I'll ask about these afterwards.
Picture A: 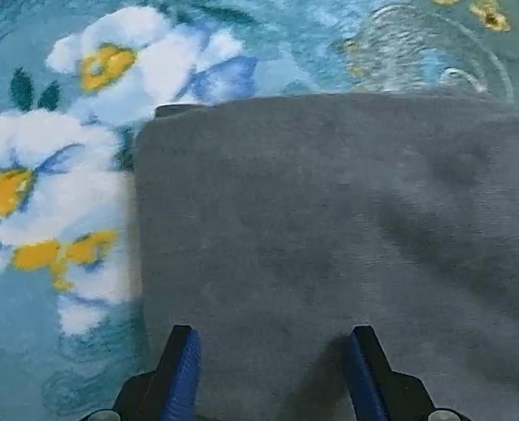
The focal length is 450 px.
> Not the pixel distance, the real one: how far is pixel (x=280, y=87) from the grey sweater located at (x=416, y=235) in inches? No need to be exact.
5
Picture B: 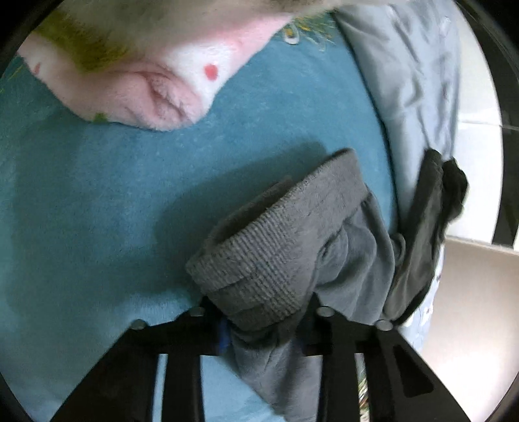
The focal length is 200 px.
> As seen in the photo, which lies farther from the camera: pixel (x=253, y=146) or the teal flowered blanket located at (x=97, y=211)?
pixel (x=253, y=146)
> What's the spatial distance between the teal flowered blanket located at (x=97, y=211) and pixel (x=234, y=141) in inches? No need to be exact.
3
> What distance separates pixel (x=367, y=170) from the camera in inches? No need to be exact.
8
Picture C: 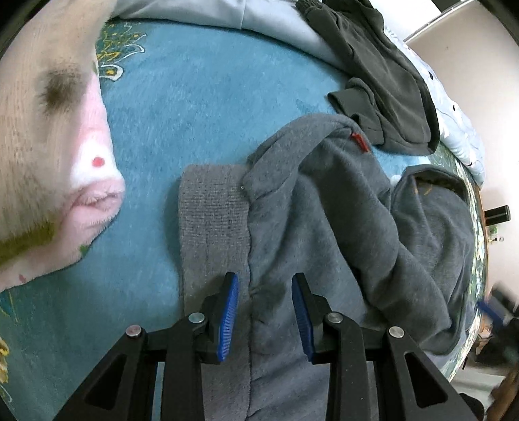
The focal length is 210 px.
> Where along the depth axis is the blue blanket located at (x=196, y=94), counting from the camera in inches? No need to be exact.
7
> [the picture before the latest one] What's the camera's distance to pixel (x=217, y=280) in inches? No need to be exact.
3
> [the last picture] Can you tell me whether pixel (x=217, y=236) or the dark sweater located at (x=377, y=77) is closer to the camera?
pixel (x=217, y=236)
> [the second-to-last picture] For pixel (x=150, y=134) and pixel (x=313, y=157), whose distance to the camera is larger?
pixel (x=313, y=157)
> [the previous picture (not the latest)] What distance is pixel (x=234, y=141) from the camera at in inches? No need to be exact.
4
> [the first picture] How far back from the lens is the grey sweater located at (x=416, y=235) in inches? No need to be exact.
6
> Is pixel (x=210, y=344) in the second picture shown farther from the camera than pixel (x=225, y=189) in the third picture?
no
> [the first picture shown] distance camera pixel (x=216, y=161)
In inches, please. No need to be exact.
7
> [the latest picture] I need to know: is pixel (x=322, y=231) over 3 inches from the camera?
yes
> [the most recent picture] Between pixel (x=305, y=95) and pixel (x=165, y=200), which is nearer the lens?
pixel (x=165, y=200)
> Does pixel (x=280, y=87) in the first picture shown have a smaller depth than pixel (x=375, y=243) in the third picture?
no
